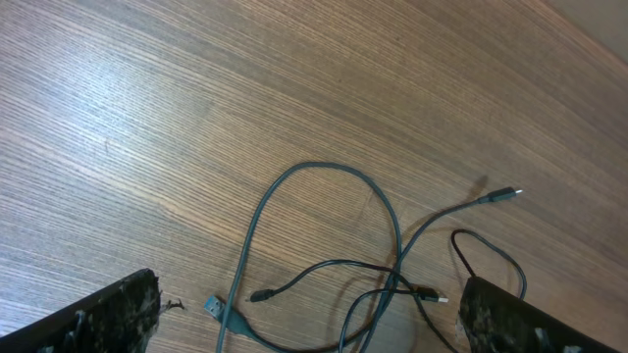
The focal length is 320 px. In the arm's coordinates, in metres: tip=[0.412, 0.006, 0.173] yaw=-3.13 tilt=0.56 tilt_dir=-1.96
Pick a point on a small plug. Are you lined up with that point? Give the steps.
Small plug: pixel (500, 195)
Going straight down, the gripper lands at: (261, 227)
Offset right in the picture ≈ 0.251 m
Offset up in the picture ≈ 0.031 m
Picture right, in the arm's axes = (cos(yaw), sin(yaw)) = (cos(-3.13), sin(-3.13)) = (-1.000, -0.012)
Picture up, in the arm's axes = (-sin(yaw), cos(yaw)) = (0.012, -1.000)
Move = offset right * picture right + offset up * picture up = 0.251 * (-1.000, -0.012) + 0.031 * (0.012, -1.000) = (-0.251, -0.034) m
New position = tip + move = (0.412, 0.006) + (-0.251, -0.034) = (0.161, -0.028) m
Distance to move = sqrt((-0.251)^2 + (-0.034)^2) = 0.253 m
Lined up (within 0.02 m)? 0.253 >= 0.02, so no
